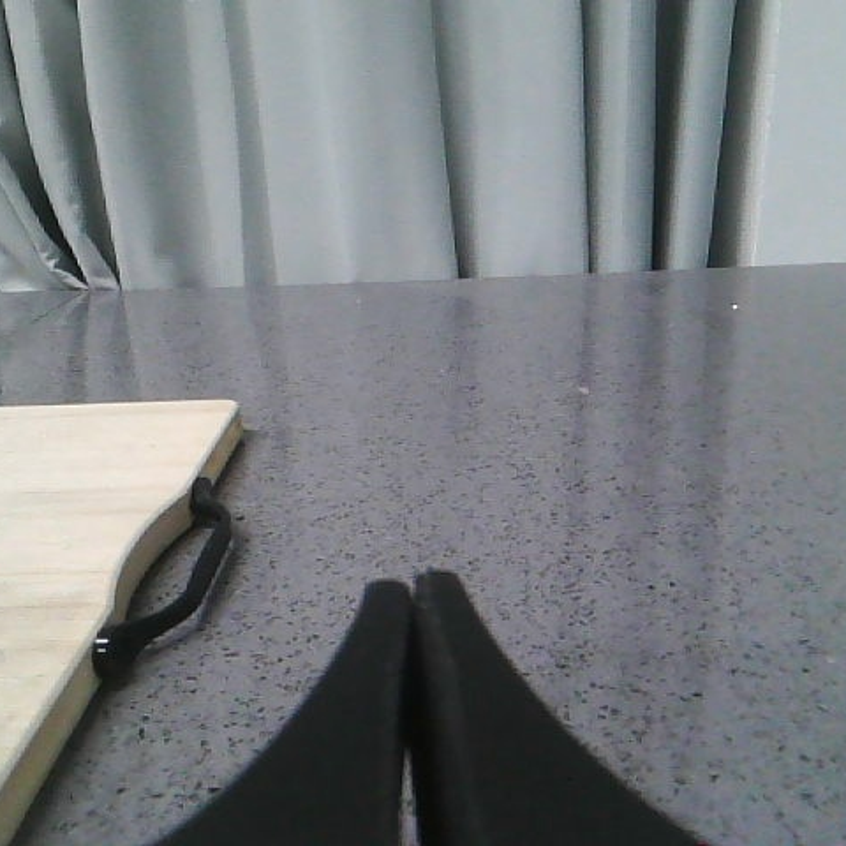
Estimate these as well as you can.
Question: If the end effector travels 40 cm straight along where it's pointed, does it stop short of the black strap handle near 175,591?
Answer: No.

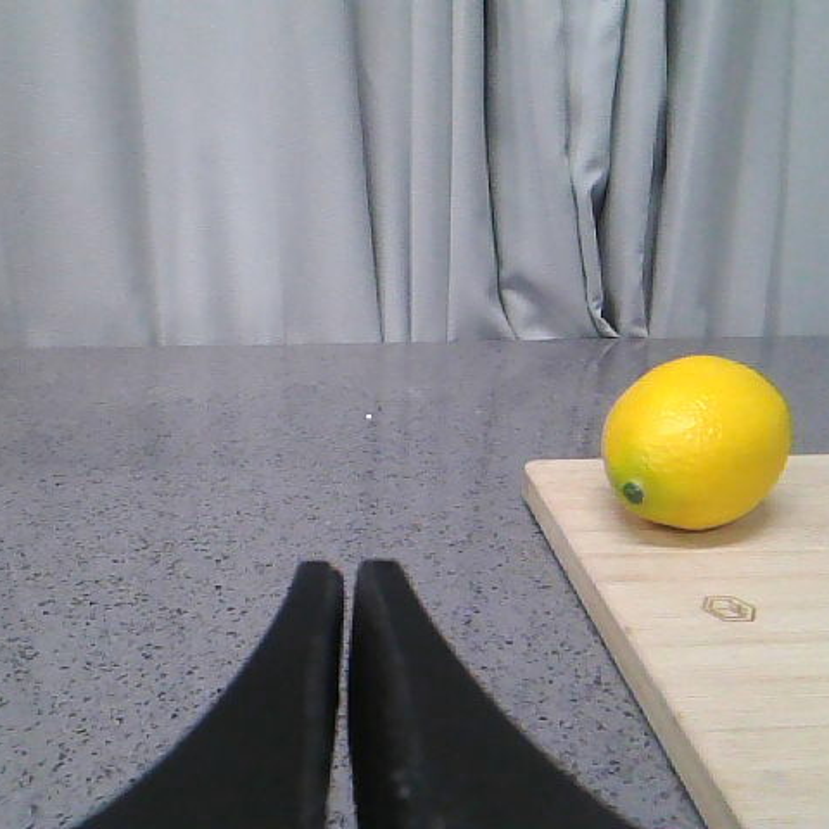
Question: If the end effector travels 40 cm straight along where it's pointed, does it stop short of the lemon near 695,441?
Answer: No.

